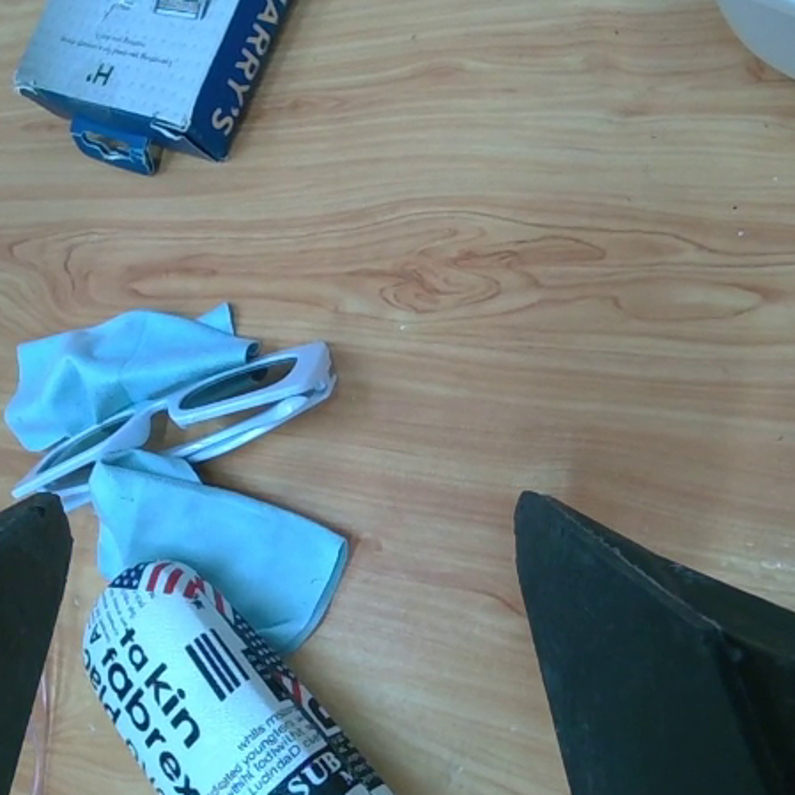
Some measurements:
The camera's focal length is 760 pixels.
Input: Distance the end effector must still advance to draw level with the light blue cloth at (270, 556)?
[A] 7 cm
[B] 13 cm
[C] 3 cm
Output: [A] 7 cm
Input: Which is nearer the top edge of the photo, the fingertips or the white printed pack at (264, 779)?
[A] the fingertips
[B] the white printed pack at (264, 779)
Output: [A] the fingertips
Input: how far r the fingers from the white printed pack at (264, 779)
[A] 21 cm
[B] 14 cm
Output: [B] 14 cm
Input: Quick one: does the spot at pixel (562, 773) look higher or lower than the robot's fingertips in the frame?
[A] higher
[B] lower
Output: [B] lower
